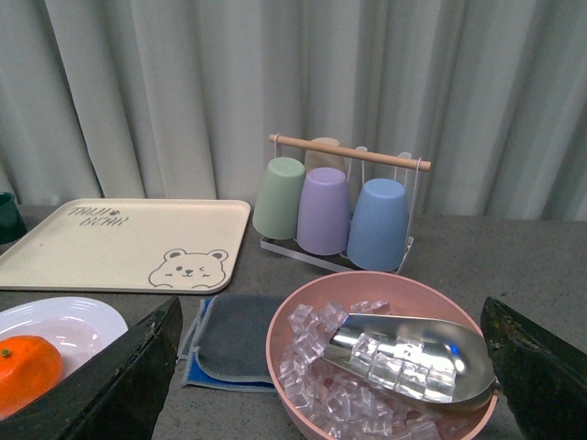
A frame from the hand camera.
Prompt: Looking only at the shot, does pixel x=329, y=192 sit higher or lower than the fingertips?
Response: Higher.

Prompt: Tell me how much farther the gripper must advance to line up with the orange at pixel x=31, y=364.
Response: 16.7 cm.

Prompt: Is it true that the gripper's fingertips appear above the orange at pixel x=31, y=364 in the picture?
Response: Yes.

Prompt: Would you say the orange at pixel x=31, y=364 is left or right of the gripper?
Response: Left.

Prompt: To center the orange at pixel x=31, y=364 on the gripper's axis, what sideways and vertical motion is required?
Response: 27.2 cm left / 23.4 cm down.

